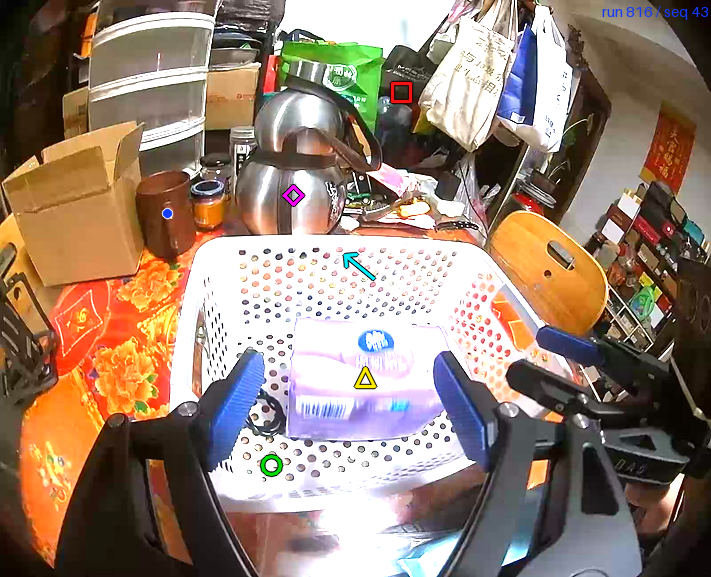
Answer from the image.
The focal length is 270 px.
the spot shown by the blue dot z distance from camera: 11.4 inches.
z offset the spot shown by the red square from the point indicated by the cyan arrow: 24.5 inches.
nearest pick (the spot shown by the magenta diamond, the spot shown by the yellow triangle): The spot shown by the yellow triangle.
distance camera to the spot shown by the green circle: 7.4 inches.
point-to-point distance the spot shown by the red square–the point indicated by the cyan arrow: 38.6 inches.
